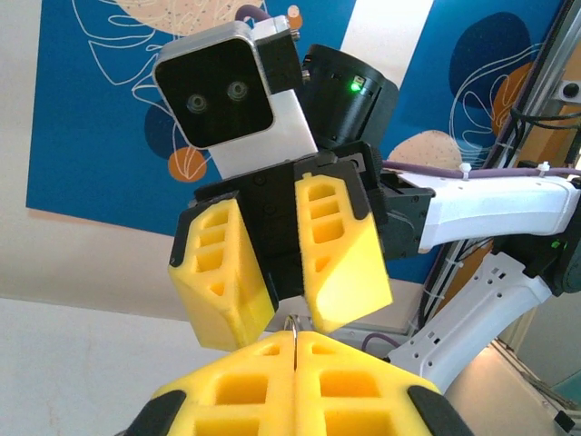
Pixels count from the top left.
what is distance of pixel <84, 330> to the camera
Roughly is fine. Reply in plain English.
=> In this image, the depth of pixel <84, 330> is roughly 54 centimeters.
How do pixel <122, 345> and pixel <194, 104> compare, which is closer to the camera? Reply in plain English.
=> Between pixel <122, 345> and pixel <194, 104>, the one closer to the camera is pixel <194, 104>.
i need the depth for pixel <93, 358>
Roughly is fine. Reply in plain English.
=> Measured from the camera, pixel <93, 358> is 50 centimeters away.
